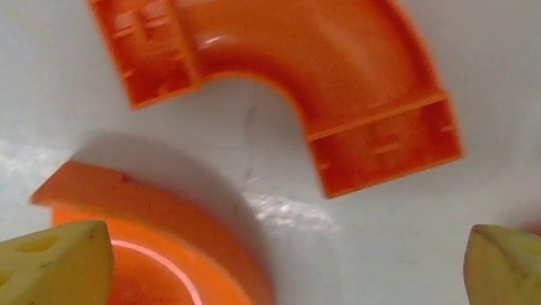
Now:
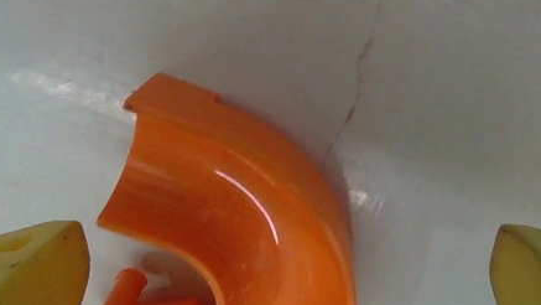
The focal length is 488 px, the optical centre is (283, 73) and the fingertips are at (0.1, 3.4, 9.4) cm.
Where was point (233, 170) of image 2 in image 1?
[149, 247]
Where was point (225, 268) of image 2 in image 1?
out of view
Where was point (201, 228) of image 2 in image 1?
out of view
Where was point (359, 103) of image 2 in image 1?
[254, 162]
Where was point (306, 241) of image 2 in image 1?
out of view
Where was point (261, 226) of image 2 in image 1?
[184, 295]
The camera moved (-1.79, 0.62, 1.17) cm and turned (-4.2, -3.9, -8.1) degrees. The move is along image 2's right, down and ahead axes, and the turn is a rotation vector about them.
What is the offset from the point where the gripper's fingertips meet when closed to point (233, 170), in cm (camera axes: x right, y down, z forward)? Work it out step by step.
Same point in image 1: (149, 247)
Lens distortion: small
Corrected for the turn = (149, 247) rotated by (4.2, 3.9, 8.1) degrees = (167, 188)
Disparity in x = 167 − 233 = -66 px
Pixels from centre = 167 − 283 = -116 px
Depth = (focal length × move right − pixels from centre × move ahead) ÷ disparity = (488 × (-1.79) − (-116) × 1.17) ÷ (-66) = (-873.52 − (-135.72)) ÷ (-66) = -737.8 ÷ (-66) = 11.2 cm
Right of the camera = (x − centre x) × depth ÷ focal length = (233 − 283) × 11.2 ÷ 488 = -1.1 cm
Down from the camera = (y − centre y) × depth ÷ focal length = (170 − 73) × 11.2 ÷ 488 = 2.2 cm
Offset = (right, down, depth) − fingertips = (-1.1, 2.2, 11.2) − (0.1, 3.4, 9.4) = (-1.2, -1.2, 1.8) cm
Between the fingers? no
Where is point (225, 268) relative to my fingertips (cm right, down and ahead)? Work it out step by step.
Same point in image 1: out of view, so can't triangulate
Depth by eye ≈ 10.9 cm
Right of the camera = (x − centre x) × depth ÷ focal length = (225 − 283) × 10.9 ÷ 488 = -1.3 cm
Down from the camera = (y − centre y) × depth ÷ focal length = (268 − 73) × 10.9 ÷ 488 = 4.4 cm
Offset = (right, down, depth) − fingertips = (-1.3, 4.4, 10.9) − (0.1, 3.4, 9.4) = (-1.4, 1.0, 1.5) cm
Between the fingers? maybe
